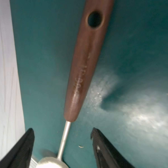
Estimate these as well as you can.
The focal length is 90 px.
Does the spoon at (x=84, y=72) sit beyond the 0.18 m mark from the camera?
A. Yes
B. No
-> B
Estimate how far from the lens the surface at (x=57, y=158) is.
A. 0.203 m
B. 0.144 m
-> A
Estimate the real-world distance between the spoon at (x=84, y=72) and the surface at (x=88, y=61).
A. 0.009 m
B. 0.020 m
-> A
Find the distance between the surface at (x=113, y=77) and the camera.
A. 0.094 m
B. 0.055 m
-> A
From the viewpoint of this shot, is the surface at (x=127, y=65) under 0.2 m away?
A. Yes
B. No
-> A
Camera distance of the surface at (x=152, y=117)?
A. 0.427 m
B. 0.206 m
C. 0.883 m
D. 0.100 m
-> D
The surface at (x=88, y=61) is how far from the camera?
A. 0.077 m
B. 0.053 m
C. 0.111 m
-> A
what's the real distance the surface at (x=121, y=125) to the surface at (x=123, y=94)
A. 0.013 m
B. 0.022 m
C. 0.037 m
-> C
